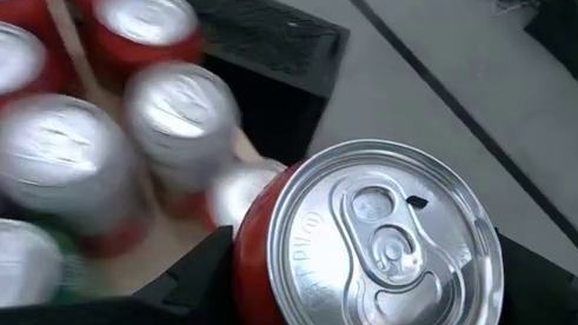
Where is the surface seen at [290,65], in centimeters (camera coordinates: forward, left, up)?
(88.8, -0.6, 22.1)

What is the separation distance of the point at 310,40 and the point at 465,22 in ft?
5.069

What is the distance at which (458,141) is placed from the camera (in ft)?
5.303

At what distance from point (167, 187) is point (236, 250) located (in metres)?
0.190

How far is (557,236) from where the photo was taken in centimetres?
145.3

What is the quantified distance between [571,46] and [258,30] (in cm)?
198.3

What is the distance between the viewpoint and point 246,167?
0.239 metres

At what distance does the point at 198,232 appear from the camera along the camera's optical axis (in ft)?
1.105

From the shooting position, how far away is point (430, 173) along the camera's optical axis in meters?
0.089

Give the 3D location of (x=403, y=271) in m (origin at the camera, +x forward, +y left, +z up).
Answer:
(0.079, -0.025, -0.023)

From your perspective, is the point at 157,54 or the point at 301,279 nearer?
the point at 301,279

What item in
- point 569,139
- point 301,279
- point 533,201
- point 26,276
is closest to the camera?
point 301,279

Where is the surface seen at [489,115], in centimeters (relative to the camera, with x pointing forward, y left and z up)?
(173.6, -95.0, 22.2)

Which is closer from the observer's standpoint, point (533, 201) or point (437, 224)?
point (437, 224)

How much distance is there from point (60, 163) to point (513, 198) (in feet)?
5.529

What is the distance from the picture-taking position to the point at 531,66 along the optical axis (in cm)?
199.4

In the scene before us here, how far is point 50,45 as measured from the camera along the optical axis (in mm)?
278

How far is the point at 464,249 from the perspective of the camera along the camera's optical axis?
82mm

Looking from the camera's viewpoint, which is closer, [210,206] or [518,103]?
[210,206]

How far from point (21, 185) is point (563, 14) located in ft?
8.400

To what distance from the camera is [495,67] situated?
192.7cm

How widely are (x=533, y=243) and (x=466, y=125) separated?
57.9 centimetres

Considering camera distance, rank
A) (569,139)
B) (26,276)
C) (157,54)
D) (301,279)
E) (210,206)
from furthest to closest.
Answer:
1. (569,139)
2. (157,54)
3. (210,206)
4. (26,276)
5. (301,279)
